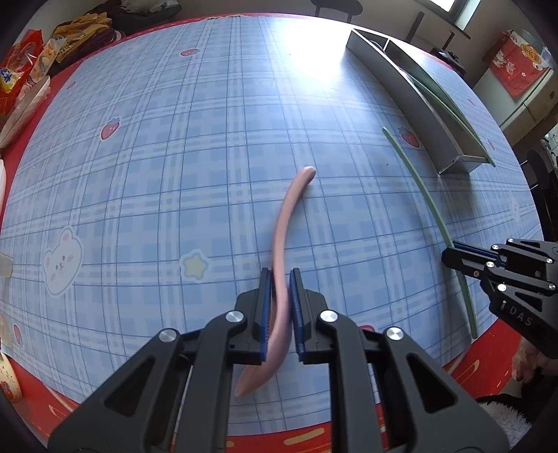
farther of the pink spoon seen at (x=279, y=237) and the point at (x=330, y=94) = point at (x=330, y=94)
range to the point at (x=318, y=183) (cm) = 15.9
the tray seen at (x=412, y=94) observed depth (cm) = 18.0
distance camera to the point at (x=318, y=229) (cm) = 14.7
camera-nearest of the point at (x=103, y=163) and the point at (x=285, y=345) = point at (x=285, y=345)
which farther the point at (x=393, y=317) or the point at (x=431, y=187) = point at (x=431, y=187)
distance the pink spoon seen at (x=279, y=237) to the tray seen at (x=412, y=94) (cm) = 22.7
